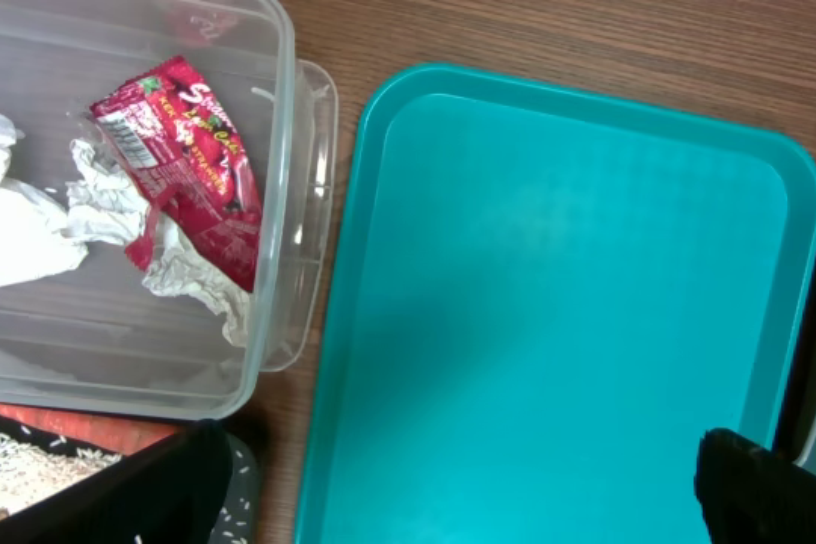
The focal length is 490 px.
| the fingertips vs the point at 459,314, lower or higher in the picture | lower |
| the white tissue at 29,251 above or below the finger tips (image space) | above |
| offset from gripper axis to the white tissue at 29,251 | 24.9 cm to the left, then 3.9 cm down |
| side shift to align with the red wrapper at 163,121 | 16.8 cm to the left |
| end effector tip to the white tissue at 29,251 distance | 31.2 cm |
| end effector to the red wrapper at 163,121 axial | 21.0 cm |
